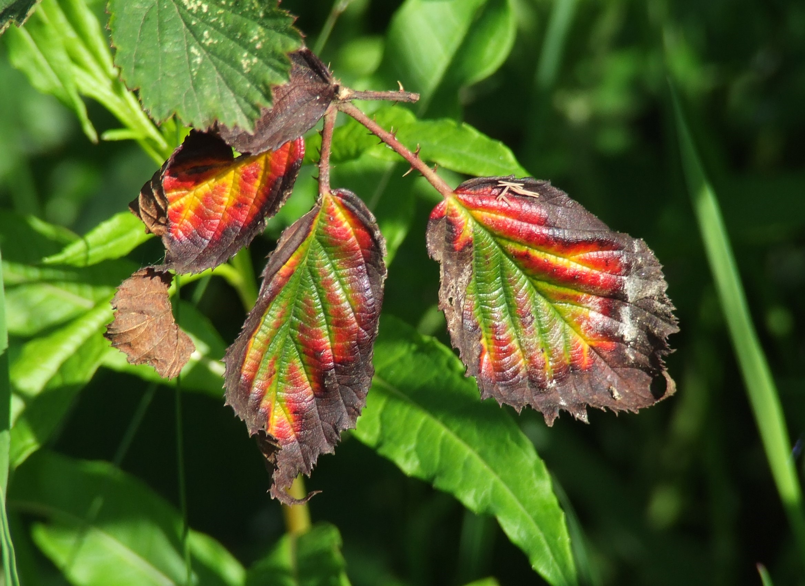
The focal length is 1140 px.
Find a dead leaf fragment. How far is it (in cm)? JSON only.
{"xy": [149, 324], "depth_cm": 20.2}
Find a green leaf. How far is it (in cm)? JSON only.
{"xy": [430, 141], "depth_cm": 22.6}
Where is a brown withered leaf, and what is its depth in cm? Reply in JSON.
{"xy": [550, 299], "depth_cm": 21.3}
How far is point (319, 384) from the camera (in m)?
0.208
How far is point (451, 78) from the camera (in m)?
0.271
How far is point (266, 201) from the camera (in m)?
0.204
